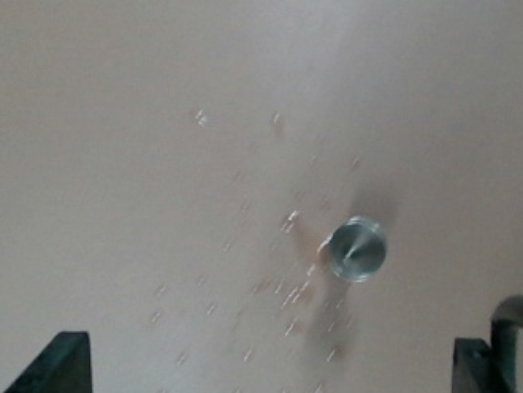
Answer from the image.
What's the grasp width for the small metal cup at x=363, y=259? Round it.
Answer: 5 centimetres
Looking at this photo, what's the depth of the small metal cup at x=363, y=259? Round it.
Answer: 51 centimetres
